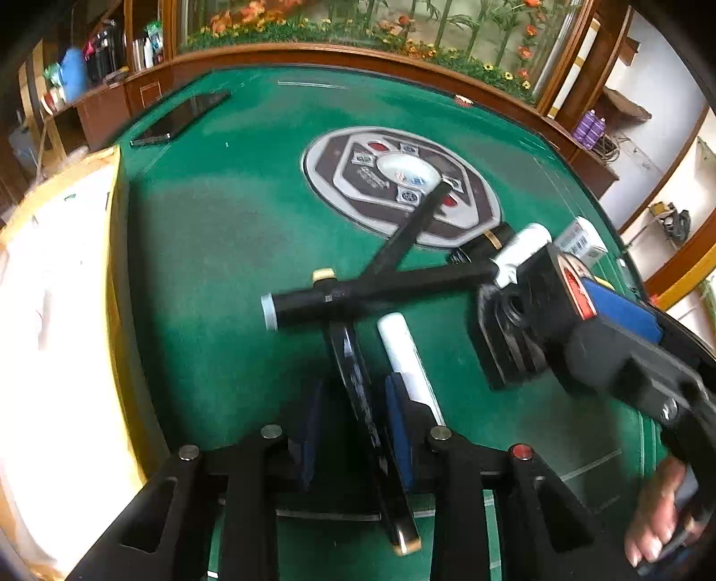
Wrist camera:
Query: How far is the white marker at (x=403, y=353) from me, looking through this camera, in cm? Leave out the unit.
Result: 12.8
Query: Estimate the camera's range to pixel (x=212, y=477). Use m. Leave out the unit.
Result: 0.062
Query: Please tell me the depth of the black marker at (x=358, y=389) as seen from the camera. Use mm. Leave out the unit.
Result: 116
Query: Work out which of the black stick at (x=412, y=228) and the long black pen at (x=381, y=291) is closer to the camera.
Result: long black pen
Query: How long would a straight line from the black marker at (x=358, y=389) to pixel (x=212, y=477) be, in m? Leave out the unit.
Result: 0.071
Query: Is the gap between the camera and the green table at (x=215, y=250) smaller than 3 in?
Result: no
